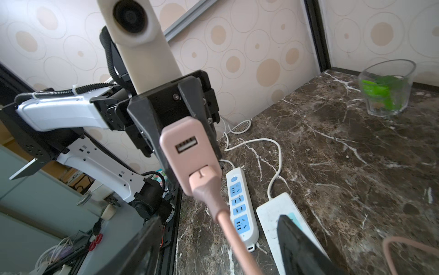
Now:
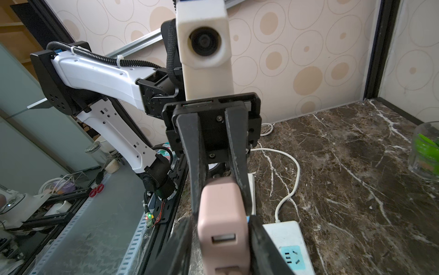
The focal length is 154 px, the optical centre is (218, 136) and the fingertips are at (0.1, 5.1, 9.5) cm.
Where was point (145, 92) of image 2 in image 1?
[101, 107]
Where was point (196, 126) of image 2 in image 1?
[148, 106]
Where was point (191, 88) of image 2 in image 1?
[136, 76]
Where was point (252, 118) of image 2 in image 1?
[205, 91]
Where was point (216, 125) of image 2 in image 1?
[175, 105]
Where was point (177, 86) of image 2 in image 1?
[130, 92]
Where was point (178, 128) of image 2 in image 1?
[131, 116]
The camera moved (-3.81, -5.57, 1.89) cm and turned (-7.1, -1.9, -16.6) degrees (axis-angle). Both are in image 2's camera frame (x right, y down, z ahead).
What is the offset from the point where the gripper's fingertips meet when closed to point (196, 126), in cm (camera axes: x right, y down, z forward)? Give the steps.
Match in image 1: (148, 106)
Lens distortion: small
Corrected for the turn = (148, 106) rotated by (7.1, 1.9, 16.6) degrees = (166, 68)
Shift in y = 68 - 126 = -58 px
Pixels from centre = 68 - 136 = -68 px
Depth = (focal length * move down - pixels from centre * move ahead) / shift = (154 * (-5.57) - (-68) * 1.89) / (-58) = (-857.78 - (-128.52)) / (-58) = -729.26 / (-58) = 12.6 cm
Right of the camera = (x - centre x) * depth / focal length = (196 - 218) * 12.6 / 154 = -1.8 cm
Down from the camera = (y - centre y) * depth / focal length = (126 - 136) * 12.6 / 154 = -0.8 cm
From the fingertips = (right, down, depth) - fingertips = (-1.8, -0.8, 12.6) - (0.1, 5.1, 9.5) = (-1.9, -5.9, 3.1) cm
Would closing now pinch that exact spot? no
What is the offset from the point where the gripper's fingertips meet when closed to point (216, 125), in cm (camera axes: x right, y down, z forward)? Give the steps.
Match in image 1: (175, 105)
Lens distortion: small
Corrected for the turn = (175, 105) rotated by (7.1, 1.9, 16.6) degrees = (193, 74)
Shift in y = 74 - 125 = -51 px
Pixels from centre = 74 - 136 = -62 px
Depth = (focal length * move down - pixels from centre * move ahead) / shift = (154 * (-5.57) - (-62) * 1.89) / (-51) = (-857.78 - (-117.18)) / (-51) = -740.6 / (-51) = 14.5 cm
Right of the camera = (x - centre x) * depth / focal length = (216 - 218) * 14.5 / 154 = -0.2 cm
Down from the camera = (y - centre y) * depth / focal length = (125 - 136) * 14.5 / 154 = -1.0 cm
From the fingertips = (right, down, depth) - fingertips = (-0.2, -1.0, 14.5) - (0.1, 5.1, 9.5) = (-0.3, -6.1, 5.0) cm
Would closing now pinch that exact spot? no
